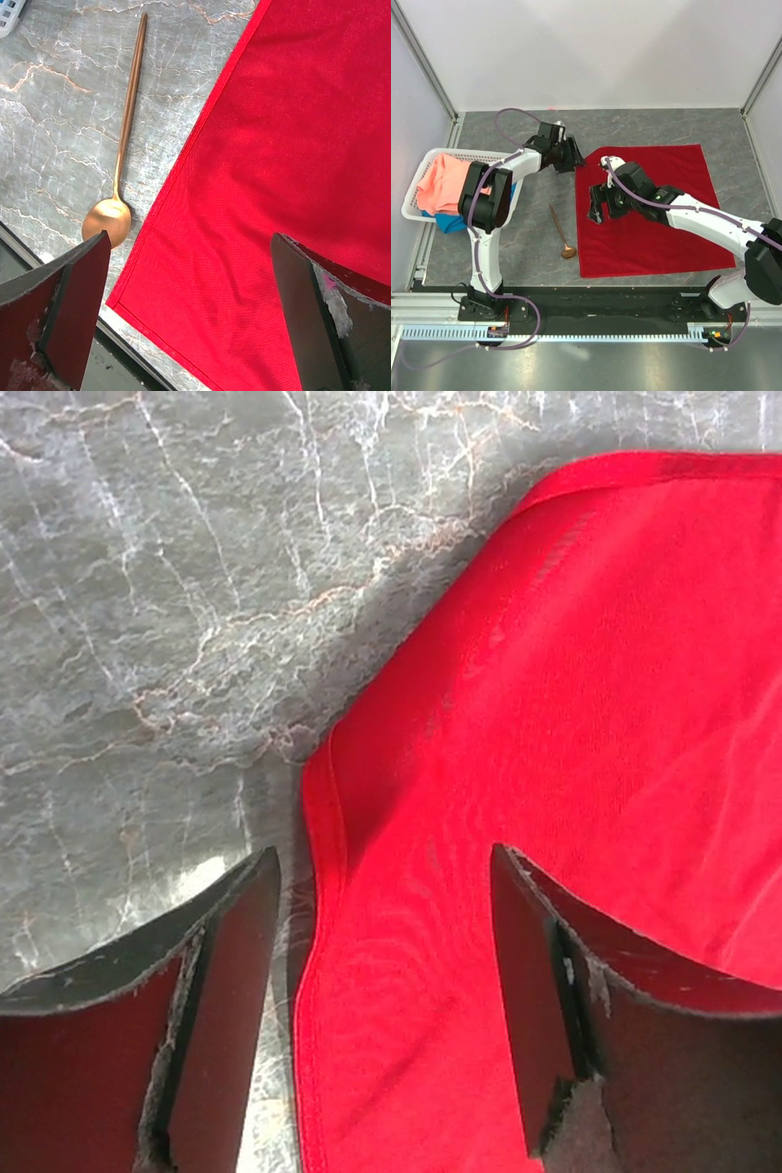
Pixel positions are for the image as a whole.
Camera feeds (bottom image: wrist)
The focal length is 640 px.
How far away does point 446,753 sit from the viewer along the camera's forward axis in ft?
0.61

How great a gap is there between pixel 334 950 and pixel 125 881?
0.211 feet

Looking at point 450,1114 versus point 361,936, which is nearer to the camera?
point 361,936

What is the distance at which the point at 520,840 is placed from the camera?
0.706ft

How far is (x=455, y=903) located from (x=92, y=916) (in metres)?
0.11

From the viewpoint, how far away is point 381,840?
7.18 inches

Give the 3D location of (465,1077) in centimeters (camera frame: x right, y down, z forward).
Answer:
(2.8, 11.0, 23.6)

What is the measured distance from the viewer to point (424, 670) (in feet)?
0.57

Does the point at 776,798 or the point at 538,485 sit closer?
the point at 538,485

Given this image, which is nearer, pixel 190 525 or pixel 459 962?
pixel 190 525

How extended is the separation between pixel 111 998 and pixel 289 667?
0.10 meters

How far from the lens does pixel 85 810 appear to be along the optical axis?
136 millimetres

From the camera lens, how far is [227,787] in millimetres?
153

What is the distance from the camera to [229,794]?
0.15 metres

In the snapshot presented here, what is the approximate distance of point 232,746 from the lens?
15.1 centimetres

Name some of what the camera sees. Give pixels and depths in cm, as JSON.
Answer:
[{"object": "marbled table", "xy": [72, 603], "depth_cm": 12.4}, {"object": "napkin", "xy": [643, 717], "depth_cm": 23.3}]

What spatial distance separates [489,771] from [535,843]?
0.124 ft

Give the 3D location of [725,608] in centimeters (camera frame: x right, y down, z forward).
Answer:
(12.8, -6.6, 24.2)
